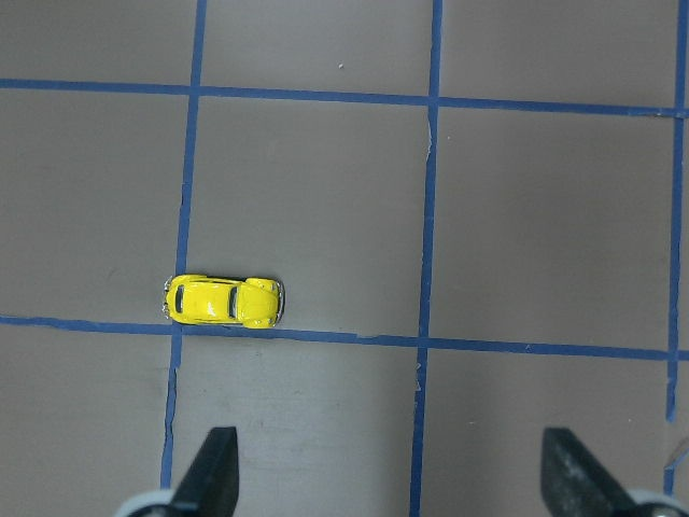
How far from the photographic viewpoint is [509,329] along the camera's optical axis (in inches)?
19.16

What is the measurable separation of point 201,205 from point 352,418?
257mm

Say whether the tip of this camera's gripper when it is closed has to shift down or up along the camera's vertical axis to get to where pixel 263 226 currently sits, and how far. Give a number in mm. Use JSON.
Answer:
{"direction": "up", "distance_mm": 91}

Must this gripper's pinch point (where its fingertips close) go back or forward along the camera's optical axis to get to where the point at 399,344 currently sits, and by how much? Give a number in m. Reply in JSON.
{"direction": "forward", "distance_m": 0.327}

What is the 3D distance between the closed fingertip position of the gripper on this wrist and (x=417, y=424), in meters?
0.342

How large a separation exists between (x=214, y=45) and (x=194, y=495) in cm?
48.8

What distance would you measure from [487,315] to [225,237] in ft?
0.881

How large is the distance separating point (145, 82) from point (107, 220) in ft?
0.474

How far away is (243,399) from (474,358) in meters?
0.228

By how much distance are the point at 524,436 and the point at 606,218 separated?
22.8 cm

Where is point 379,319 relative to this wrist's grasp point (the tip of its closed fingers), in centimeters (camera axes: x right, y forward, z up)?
(1.9, 32.9, 0.0)

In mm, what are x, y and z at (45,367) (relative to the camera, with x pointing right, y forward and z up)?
(-297, 490, -106)

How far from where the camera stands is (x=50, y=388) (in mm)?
489

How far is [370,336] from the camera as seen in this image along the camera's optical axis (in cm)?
48.8

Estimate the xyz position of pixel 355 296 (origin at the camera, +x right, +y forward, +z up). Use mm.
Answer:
(8, 490, -36)

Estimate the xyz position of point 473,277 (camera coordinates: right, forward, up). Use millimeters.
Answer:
(123, 490, -17)

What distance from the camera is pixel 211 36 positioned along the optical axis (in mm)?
506

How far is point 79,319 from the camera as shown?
0.493 meters

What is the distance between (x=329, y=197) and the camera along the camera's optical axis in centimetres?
49.6

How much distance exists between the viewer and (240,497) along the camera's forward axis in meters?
0.482

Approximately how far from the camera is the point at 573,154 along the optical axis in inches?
19.48

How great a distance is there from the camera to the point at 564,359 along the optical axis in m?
0.484
